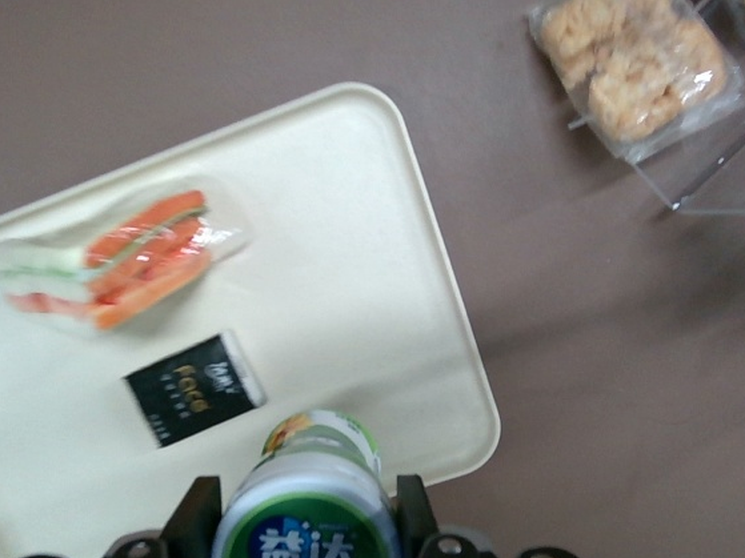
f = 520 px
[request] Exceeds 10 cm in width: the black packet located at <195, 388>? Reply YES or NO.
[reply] NO
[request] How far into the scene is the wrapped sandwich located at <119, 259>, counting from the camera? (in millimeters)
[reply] 261 mm
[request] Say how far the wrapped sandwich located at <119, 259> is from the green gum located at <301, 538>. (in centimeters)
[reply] 18.7 cm
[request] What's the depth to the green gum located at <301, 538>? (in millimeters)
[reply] 133 mm
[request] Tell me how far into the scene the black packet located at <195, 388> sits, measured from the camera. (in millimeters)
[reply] 329 mm
